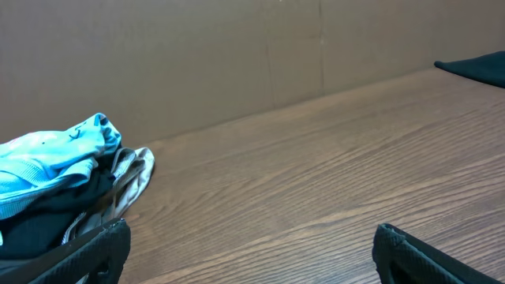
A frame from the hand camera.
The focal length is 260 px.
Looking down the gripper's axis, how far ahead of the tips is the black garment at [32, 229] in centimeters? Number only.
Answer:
11.7
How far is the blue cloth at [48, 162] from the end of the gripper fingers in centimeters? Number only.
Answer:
30.0
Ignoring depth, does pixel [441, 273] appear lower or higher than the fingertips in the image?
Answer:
lower
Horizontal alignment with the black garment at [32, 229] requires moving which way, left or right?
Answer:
left
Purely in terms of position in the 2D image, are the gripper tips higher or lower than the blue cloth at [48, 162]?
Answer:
lower
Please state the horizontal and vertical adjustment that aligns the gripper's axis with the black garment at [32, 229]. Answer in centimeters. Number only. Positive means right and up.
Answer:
[-21.9, -11.7]
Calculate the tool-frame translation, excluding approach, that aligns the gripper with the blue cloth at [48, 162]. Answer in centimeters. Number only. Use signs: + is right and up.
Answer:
[-23.1, -7.4]
